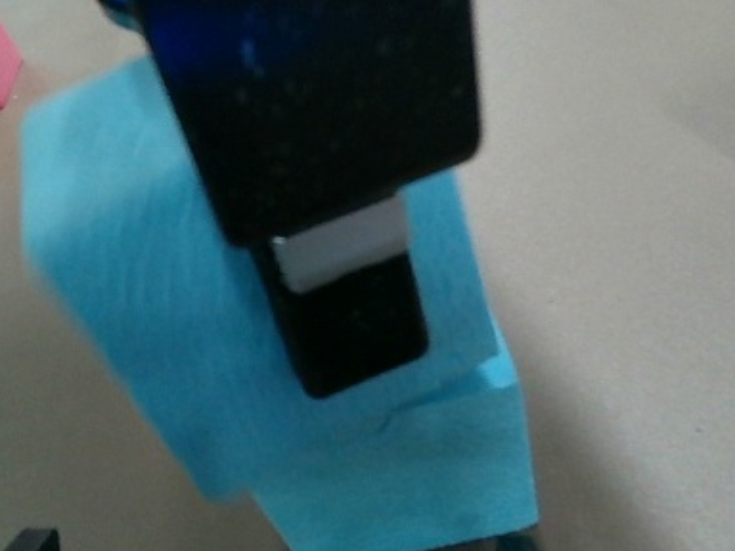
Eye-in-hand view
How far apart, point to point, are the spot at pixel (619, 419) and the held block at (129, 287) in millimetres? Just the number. 144
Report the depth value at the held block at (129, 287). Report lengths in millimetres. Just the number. 102
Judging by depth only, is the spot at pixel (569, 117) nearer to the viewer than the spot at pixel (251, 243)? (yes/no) No
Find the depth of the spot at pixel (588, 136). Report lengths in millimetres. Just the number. 281
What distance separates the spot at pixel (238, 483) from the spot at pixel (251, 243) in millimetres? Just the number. 59
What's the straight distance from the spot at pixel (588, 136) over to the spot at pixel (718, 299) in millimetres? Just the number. 88
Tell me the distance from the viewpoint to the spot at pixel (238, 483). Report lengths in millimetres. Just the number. 131
